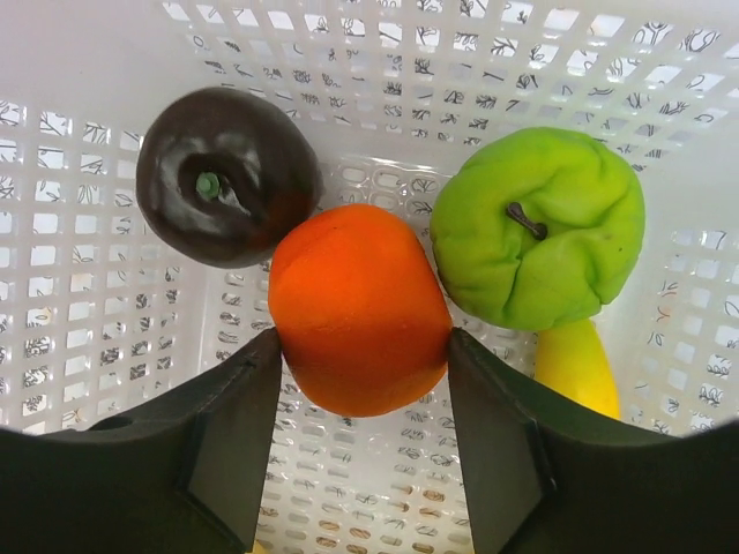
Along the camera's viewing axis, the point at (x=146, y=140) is 0.147 meters out.
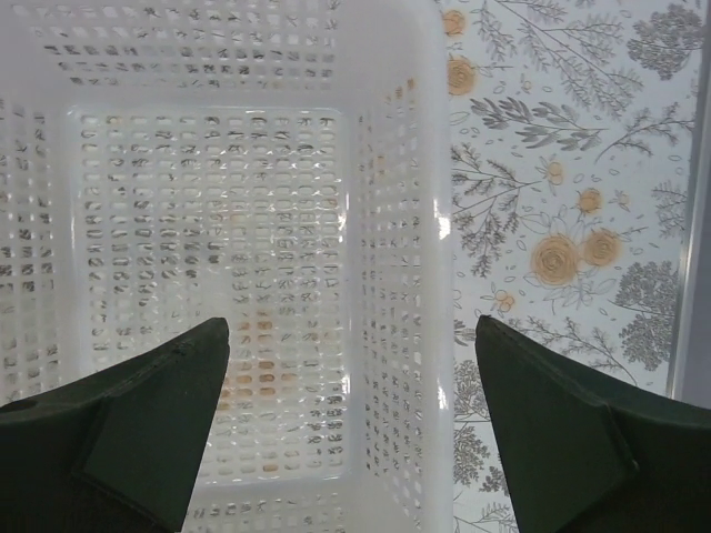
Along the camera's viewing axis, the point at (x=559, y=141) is 0.338 meters out.
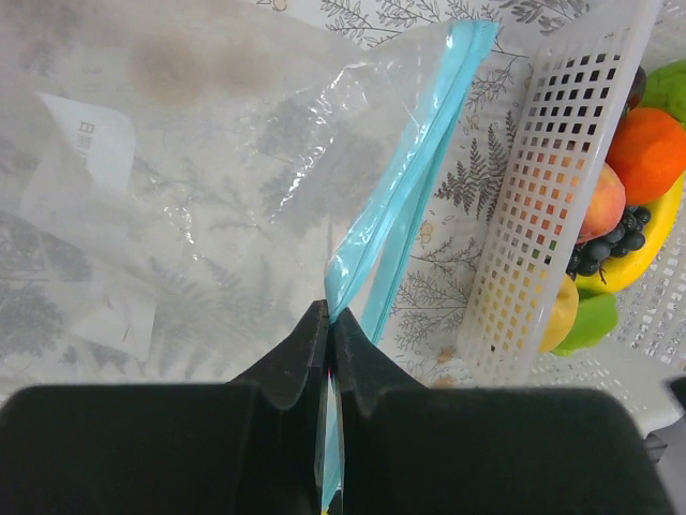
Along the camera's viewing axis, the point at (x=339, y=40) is 0.262 meters out.
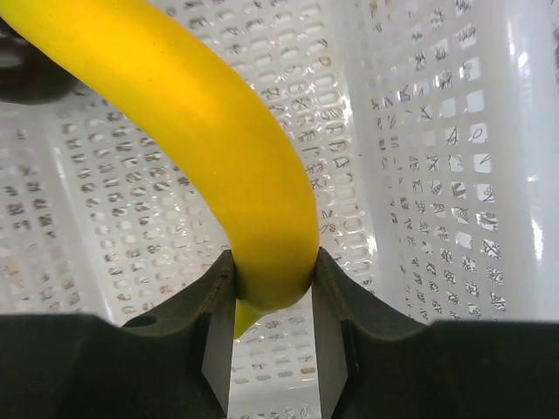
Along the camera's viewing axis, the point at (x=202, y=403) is 0.076 meters out.
